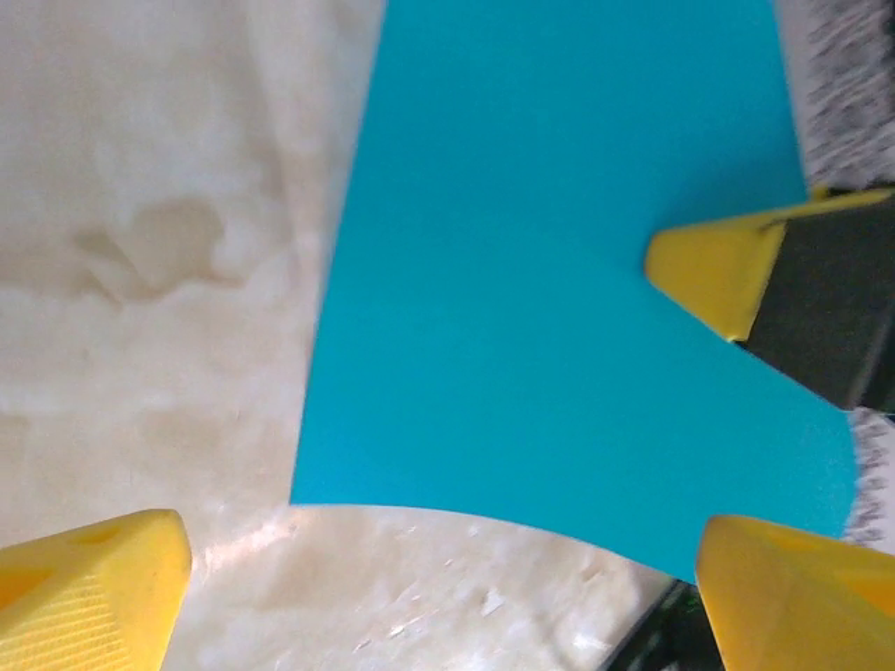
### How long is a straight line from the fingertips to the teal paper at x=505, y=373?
10.8 centimeters

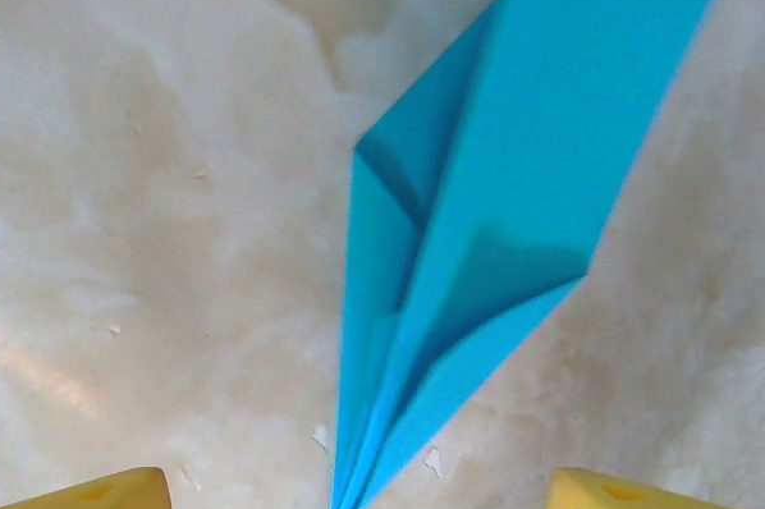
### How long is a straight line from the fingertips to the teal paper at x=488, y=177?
9.8 centimeters

